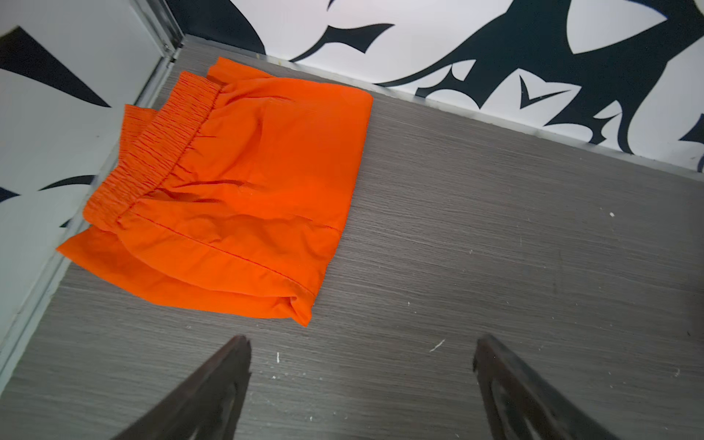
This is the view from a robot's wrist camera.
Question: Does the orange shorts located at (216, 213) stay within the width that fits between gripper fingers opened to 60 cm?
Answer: yes

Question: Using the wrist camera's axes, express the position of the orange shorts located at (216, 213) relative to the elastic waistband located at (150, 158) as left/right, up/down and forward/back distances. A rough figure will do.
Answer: 8 cm to the right / 6 cm down / 0 cm back

